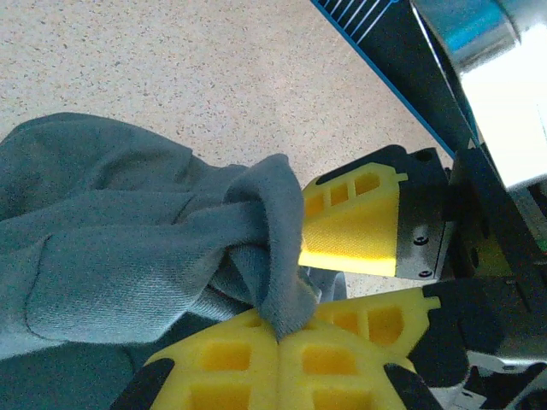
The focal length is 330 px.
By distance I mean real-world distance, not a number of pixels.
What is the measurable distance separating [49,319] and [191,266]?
65mm

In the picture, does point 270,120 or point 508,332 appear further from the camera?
point 270,120

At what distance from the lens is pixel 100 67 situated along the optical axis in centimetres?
32.8

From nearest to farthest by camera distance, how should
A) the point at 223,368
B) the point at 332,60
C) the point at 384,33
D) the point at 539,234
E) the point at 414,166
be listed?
the point at 223,368 < the point at 539,234 < the point at 414,166 < the point at 332,60 < the point at 384,33

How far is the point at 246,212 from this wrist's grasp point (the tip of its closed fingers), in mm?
33

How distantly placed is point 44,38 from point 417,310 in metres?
0.390

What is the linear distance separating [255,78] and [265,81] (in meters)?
0.014

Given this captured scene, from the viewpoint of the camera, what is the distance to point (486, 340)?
7.7 cm

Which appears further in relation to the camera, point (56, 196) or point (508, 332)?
point (56, 196)

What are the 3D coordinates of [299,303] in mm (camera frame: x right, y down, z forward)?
(6, 24, 80)

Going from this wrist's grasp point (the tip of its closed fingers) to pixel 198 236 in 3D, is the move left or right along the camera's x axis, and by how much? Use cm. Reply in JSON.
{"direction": "left", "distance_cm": 2.3}

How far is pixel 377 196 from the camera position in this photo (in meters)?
0.123

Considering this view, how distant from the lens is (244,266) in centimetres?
8.8

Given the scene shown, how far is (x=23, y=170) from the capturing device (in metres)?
0.224

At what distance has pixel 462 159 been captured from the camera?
11.4cm

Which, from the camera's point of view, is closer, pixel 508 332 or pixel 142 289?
pixel 508 332

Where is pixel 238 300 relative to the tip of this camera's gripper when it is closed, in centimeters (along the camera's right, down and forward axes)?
(-1.2, -0.4, 1.2)

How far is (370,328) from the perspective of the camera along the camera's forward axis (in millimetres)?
95

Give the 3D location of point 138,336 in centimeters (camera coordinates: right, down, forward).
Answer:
(-4.4, 4.3, 10.7)

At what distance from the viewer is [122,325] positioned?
0.106 metres

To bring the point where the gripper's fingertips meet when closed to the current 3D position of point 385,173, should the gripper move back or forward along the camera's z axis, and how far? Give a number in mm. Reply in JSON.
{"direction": "forward", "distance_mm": 34}

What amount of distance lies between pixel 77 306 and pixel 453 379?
4.51 inches

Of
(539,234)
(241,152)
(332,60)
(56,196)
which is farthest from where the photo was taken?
(332,60)

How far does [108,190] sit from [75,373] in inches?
3.99

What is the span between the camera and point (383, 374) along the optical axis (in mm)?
60

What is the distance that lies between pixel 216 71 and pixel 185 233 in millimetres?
345

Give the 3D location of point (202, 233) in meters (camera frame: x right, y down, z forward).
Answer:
(-0.021, 0.008, 0.097)
